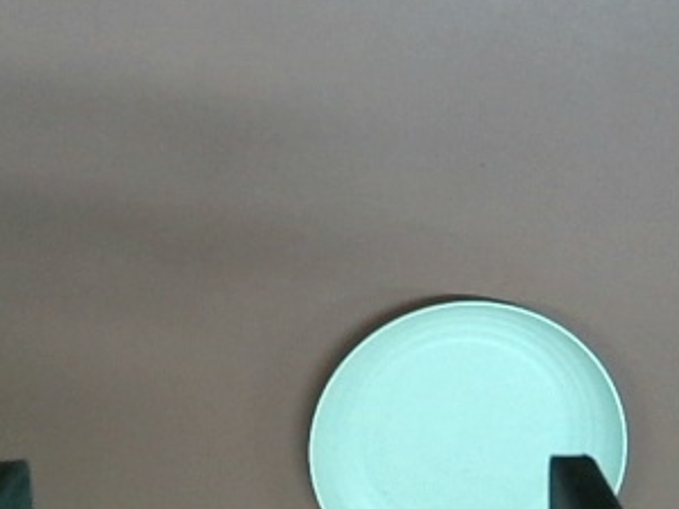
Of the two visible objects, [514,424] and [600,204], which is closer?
[600,204]

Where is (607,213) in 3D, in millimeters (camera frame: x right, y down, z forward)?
(188, -29, 612)

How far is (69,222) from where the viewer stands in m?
0.62

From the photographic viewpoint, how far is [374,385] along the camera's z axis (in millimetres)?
641

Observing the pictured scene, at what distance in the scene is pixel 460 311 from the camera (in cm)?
62.4

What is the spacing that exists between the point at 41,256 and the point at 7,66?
5.32 inches

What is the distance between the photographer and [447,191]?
0.61 m

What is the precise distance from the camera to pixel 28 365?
2.129 feet

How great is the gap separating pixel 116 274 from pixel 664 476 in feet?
1.41

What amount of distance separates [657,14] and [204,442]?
0.44m

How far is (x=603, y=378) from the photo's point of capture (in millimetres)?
628

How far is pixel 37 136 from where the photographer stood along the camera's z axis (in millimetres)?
601

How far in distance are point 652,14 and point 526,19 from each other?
0.281 feet

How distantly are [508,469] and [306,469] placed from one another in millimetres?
148

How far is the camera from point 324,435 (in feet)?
2.11

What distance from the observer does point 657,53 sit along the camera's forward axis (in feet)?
1.90

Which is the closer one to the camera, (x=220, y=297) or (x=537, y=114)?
(x=537, y=114)

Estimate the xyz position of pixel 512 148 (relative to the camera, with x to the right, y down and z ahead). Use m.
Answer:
(0.119, -0.074, 0.599)

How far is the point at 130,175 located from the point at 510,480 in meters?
0.35

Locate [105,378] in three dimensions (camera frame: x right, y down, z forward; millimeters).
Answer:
(-170, 89, 651)
